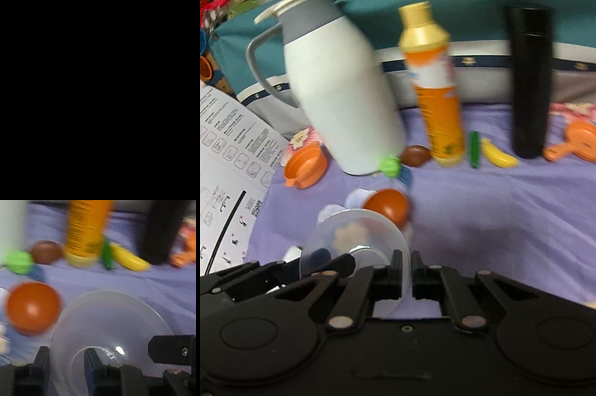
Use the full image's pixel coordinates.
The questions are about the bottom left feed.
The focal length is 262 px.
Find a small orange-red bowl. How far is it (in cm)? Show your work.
Location: (33, 306)
Edge pixels: (33, 281), (33, 336)
Span in the image = 336 - 281 = 55 px
True span ≈ 6.4 cm
Distance from the camera = focal length * true span / span in the image = 262 * 6.4 / 55 = 30.5 cm
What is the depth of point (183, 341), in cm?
11.8
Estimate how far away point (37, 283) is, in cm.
30.3
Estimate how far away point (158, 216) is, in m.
0.36
